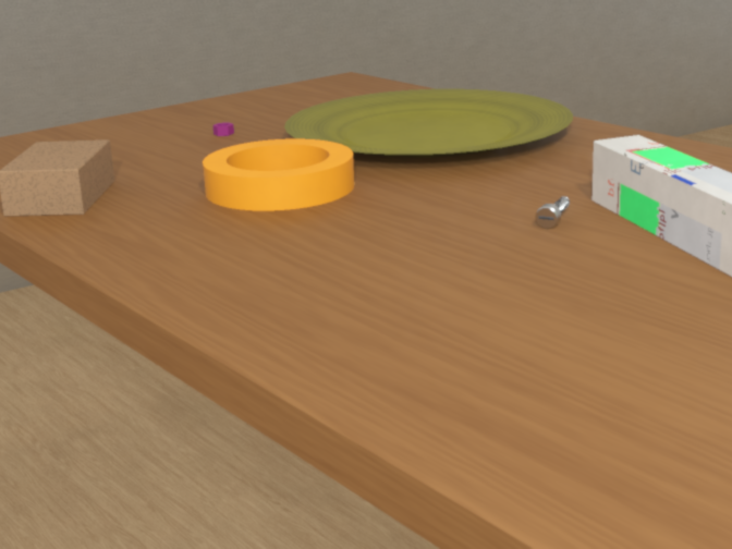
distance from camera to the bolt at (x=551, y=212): 30 inches.
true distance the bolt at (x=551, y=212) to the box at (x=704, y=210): 4 inches.
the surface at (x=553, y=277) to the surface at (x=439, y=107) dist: 17 inches.
